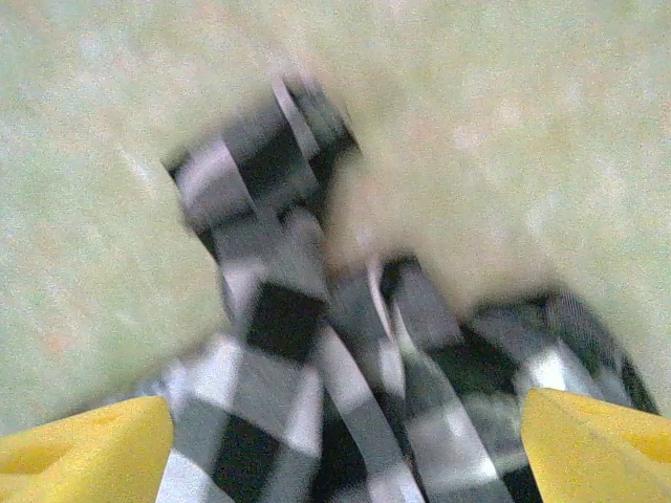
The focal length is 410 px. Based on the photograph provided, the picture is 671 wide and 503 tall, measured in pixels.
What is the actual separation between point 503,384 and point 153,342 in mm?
213

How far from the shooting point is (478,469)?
0.667 feet

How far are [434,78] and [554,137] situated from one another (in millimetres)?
68

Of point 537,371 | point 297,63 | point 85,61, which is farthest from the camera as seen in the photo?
point 85,61

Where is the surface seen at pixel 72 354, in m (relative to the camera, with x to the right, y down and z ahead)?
(-0.188, 0.073, 0.286)

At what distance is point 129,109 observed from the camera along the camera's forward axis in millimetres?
268

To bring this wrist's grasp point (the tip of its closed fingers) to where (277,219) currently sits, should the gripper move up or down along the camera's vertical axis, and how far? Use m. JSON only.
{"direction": "up", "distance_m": 0.054}

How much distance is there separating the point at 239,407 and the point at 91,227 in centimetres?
17.1

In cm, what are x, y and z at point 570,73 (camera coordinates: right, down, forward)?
(11.4, -8.7, 19.8)

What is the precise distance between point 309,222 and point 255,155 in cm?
4.9

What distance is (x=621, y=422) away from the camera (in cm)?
7.2

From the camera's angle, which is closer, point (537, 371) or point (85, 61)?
point (537, 371)

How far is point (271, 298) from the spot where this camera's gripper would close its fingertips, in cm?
12.4

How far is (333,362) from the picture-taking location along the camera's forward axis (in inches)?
8.22

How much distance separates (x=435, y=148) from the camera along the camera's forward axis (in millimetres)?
216

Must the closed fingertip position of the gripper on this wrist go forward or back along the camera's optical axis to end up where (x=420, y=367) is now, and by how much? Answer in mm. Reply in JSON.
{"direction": "forward", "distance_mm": 111}

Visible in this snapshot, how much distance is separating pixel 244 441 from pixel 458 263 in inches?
5.54

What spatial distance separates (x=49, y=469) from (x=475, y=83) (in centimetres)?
22.3

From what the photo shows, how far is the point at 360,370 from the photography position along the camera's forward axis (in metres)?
0.210

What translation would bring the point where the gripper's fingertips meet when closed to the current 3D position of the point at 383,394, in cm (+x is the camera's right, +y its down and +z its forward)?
(2.1, 3.6, 11.4)

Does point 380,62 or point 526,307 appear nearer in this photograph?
point 526,307

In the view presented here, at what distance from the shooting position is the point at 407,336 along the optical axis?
0.207 meters

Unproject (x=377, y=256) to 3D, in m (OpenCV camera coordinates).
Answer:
(0.022, 0.002, 0.226)

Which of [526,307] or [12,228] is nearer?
[526,307]

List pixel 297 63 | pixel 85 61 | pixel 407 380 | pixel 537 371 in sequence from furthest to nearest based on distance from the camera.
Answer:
pixel 85 61 > pixel 297 63 > pixel 407 380 > pixel 537 371

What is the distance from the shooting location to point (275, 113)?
0.232m

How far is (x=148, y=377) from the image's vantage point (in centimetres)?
26.8
